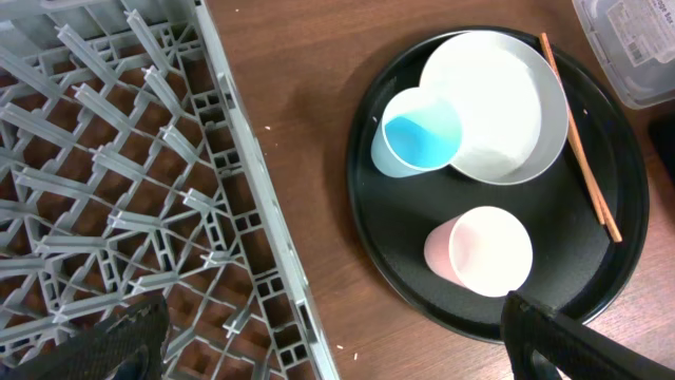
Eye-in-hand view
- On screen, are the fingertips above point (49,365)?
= yes
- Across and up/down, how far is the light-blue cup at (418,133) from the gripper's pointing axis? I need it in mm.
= right by 83, down by 31
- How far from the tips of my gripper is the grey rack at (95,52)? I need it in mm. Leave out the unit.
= 347
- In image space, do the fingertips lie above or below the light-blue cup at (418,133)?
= below
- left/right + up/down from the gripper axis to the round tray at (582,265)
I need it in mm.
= right by 285, down by 180
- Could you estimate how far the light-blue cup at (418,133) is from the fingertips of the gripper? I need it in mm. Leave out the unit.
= 289
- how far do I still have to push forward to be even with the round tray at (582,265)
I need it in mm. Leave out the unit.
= 247
